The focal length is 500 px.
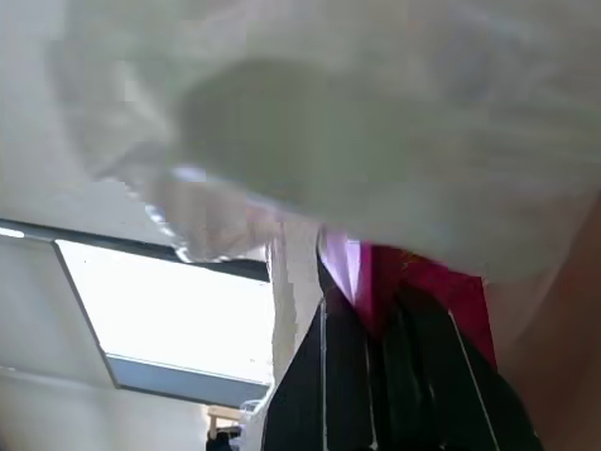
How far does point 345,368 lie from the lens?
2.58 inches

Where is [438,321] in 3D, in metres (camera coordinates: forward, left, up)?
(0.070, -0.020, -0.014)

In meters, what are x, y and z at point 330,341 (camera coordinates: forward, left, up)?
(0.070, -0.004, -0.016)

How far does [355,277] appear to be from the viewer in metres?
0.07

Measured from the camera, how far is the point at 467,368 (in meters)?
0.07

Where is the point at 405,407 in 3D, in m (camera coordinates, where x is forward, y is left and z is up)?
(0.062, -0.013, -0.023)

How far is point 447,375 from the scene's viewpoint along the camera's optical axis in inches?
2.50

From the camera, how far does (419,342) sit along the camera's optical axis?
0.219 ft

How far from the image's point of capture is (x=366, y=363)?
66 millimetres

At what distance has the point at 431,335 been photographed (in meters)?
0.07

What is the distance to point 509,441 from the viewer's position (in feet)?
0.19

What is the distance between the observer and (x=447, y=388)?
62mm
